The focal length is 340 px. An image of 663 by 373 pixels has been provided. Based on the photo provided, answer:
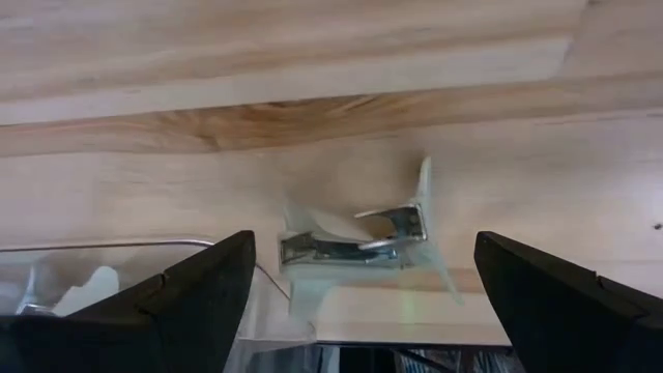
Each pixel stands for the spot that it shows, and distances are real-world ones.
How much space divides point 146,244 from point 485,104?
13.7 centimetres

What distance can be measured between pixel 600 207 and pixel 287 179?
98mm

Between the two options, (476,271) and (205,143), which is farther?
(476,271)

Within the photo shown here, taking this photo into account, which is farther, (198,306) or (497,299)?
(497,299)

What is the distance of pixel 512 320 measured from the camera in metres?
0.085

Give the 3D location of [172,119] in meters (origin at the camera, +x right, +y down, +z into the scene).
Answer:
(-0.041, -0.017, 0.084)

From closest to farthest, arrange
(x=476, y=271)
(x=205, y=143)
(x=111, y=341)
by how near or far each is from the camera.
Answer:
(x=111, y=341)
(x=205, y=143)
(x=476, y=271)

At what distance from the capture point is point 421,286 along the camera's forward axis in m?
0.164

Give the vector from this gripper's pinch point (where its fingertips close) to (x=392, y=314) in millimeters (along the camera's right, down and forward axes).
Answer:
(25, 57, 94)

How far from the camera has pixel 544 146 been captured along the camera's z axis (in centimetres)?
8.4

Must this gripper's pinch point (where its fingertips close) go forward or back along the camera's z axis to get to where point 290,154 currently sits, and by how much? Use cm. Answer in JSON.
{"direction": "back", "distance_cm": 1.7}

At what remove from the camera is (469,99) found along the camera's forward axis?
7.4 cm

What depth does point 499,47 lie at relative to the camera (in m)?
0.063

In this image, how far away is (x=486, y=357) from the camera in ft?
0.817

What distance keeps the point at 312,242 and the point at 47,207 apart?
4.18 inches

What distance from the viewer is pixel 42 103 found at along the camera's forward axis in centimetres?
8.2

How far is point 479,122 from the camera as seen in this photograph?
79mm

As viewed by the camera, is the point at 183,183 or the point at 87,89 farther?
the point at 183,183

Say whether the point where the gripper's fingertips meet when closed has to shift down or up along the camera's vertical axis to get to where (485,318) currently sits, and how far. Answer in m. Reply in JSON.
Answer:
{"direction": "down", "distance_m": 0.058}

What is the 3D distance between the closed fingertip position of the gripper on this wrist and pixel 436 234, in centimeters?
3.0

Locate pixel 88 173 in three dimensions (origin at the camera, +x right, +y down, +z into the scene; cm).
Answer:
(-7.7, -0.5, 10.5)

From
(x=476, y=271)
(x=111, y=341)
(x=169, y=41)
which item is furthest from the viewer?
(x=476, y=271)

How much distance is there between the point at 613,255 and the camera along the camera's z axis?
0.128 metres

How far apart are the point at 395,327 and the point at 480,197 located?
15.3 cm

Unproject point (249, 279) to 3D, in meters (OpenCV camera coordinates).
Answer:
(-0.025, 0.026, 0.097)

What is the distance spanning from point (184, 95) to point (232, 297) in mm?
51

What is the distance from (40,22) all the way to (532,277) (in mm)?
117
